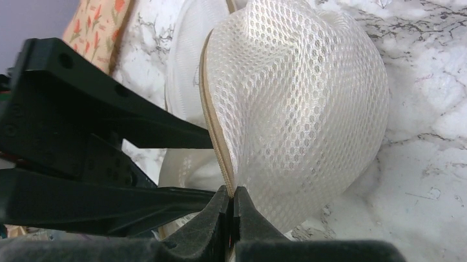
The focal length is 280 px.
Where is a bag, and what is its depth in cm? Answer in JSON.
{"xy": [299, 110], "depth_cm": 15.1}
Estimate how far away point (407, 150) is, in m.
0.19
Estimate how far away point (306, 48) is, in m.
0.15
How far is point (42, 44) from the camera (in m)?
0.13
